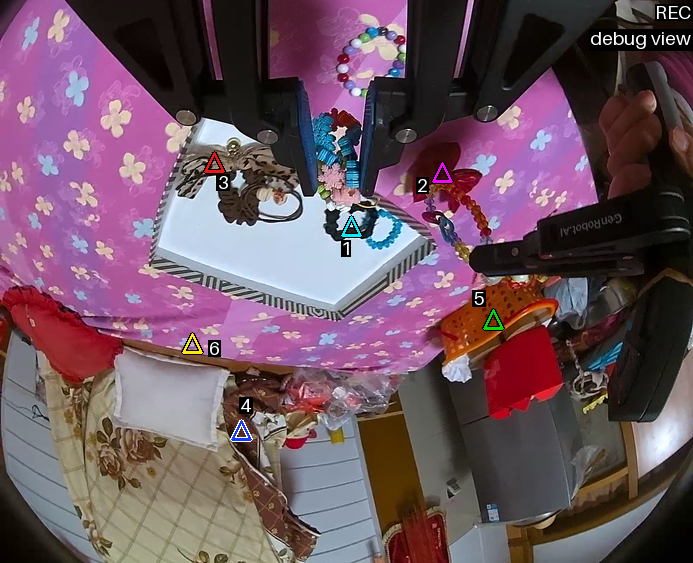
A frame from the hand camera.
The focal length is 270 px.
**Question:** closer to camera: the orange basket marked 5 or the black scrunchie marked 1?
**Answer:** the black scrunchie

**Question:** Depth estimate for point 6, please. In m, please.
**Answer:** 0.521m

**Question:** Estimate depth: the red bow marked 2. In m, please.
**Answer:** 0.283m

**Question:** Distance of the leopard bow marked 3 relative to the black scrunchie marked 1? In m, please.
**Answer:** 0.189m

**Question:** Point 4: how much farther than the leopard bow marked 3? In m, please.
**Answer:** 0.526m

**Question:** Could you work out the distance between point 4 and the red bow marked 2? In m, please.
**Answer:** 0.983m

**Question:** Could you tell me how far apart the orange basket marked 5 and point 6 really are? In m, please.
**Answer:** 0.690m

